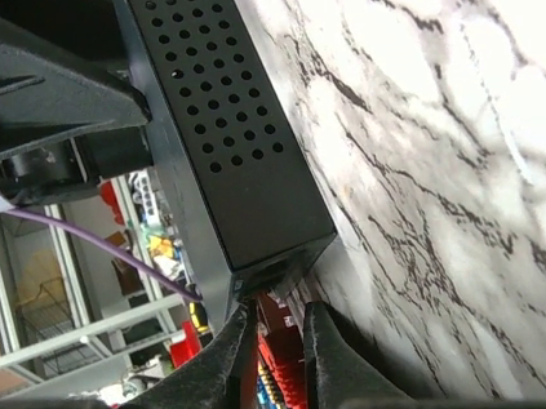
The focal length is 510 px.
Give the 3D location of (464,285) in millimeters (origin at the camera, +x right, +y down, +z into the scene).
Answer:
(27, 11, 69)

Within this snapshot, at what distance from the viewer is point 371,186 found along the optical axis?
8.8 cm

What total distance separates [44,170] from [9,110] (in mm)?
282

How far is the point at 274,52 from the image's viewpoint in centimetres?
11.4

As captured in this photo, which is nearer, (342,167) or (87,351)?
(342,167)

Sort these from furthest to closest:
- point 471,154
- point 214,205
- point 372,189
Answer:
point 214,205 → point 372,189 → point 471,154

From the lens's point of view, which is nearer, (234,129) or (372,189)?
(372,189)

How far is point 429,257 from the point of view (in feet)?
0.250

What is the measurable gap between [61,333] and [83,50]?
2230 mm

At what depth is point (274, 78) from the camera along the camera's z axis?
0.120m

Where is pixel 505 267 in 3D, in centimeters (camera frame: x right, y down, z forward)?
(2.8, 0.8, 5.9)

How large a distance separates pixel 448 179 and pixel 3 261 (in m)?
2.519

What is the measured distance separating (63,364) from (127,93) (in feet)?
8.019

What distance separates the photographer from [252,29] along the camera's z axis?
123 millimetres

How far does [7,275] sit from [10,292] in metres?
0.082

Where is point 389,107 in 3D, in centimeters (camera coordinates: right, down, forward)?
(1.7, -1.4, 7.4)

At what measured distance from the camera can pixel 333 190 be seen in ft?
0.347

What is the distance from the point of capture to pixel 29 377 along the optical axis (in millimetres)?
2181

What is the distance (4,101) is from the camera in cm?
19.4

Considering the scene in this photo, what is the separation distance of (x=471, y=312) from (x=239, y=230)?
0.055 meters

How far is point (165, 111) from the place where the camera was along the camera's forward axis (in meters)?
0.128

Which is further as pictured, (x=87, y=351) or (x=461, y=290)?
(x=87, y=351)

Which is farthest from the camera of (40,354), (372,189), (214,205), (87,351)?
(87,351)
